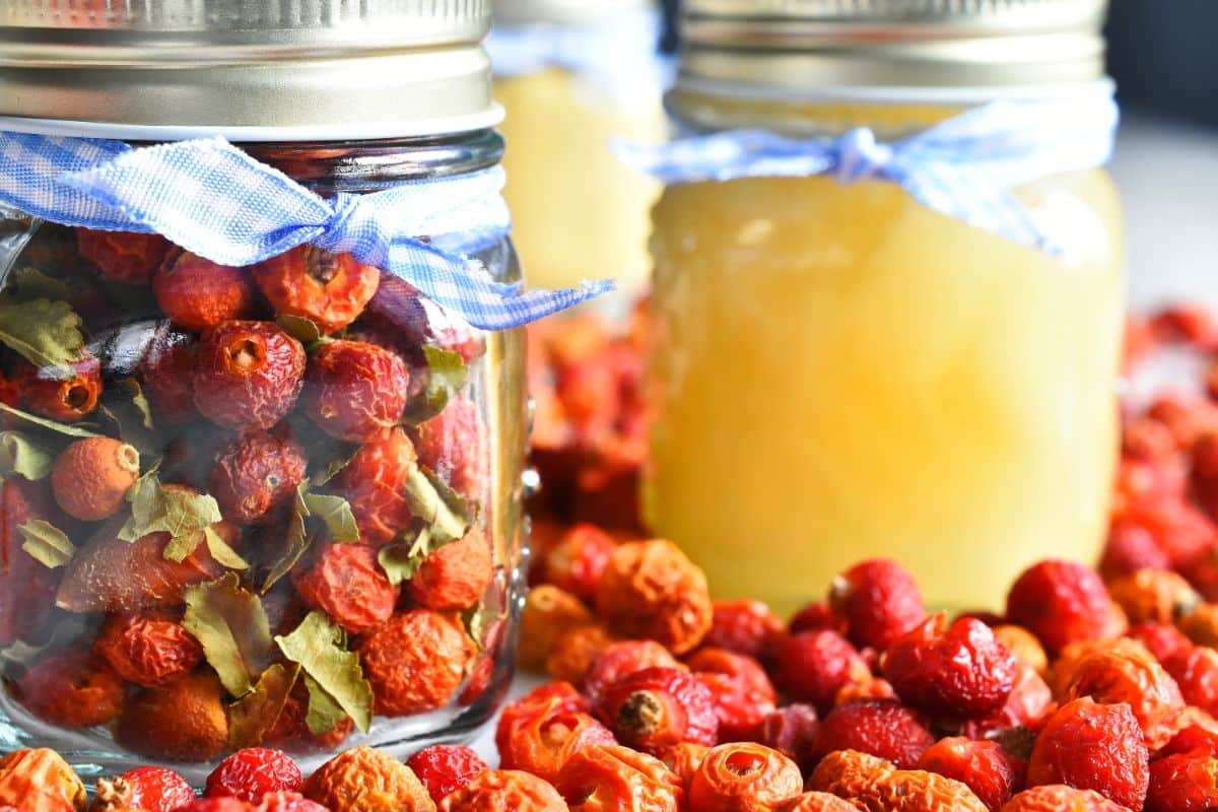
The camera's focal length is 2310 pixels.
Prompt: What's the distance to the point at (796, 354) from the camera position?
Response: 13.9 in

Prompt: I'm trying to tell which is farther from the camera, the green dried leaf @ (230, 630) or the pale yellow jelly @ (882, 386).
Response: the pale yellow jelly

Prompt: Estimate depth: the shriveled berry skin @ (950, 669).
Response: 11.6 in

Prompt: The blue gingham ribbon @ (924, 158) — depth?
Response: 13.3 in

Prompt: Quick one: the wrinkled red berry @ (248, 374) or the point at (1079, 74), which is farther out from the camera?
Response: the point at (1079, 74)

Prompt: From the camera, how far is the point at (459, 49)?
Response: 11.5 in

